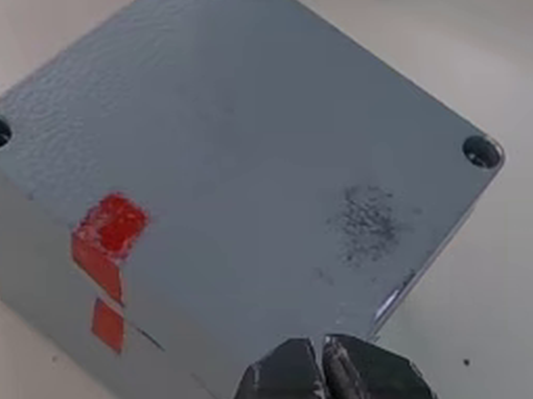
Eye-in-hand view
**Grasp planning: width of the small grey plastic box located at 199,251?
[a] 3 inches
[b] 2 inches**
[a]

